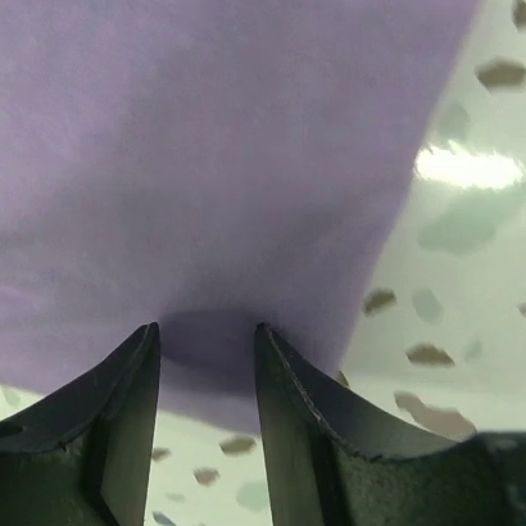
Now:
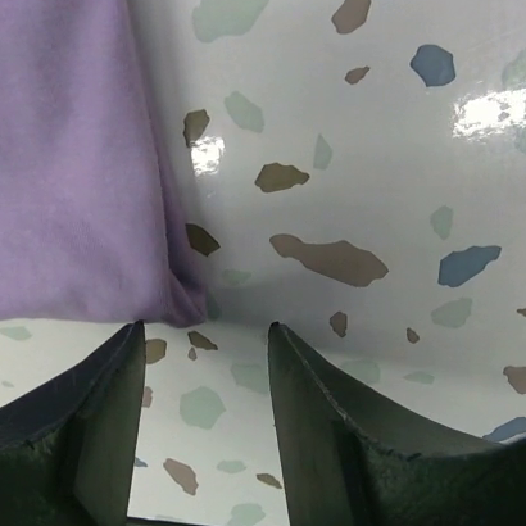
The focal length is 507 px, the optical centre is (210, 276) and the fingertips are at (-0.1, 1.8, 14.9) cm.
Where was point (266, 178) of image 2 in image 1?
[417, 353]
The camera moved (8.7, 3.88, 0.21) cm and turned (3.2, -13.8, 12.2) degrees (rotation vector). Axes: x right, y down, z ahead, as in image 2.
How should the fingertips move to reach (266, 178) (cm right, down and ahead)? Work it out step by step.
Same point in image 1: (417, 353)
Lens distortion: small
With the camera's turn undone = (417, 353) rotated by (-3.2, 13.8, -12.2) degrees = (598, 329)
Disparity in x = 598 - 266 = 332 px
Pixels from centre = 598 - 210 = 388 px
Depth = (focal length * move right - pixels from centre * move ahead) / disparity = (507 * 8.7 - 388 * 0.21) / 332 = (4410.9 - 81.48) / 332 = 4329.42 / 332 = 13.0 cm
Right of the camera = (x - centre x) * depth / focal length = (266 - 210) * 13.0 / 507 = 1.4 cm
Down from the camera = (y - centre y) * depth / focal length = (178 - 276) * 13.0 / 507 = -2.5 cm
Offset = (right, down, depth) - fingertips = (1.4, -2.5, 13.0) - (-0.1, 1.8, 14.9) = (1.5, -4.3, -1.9) cm
Between the fingers? no
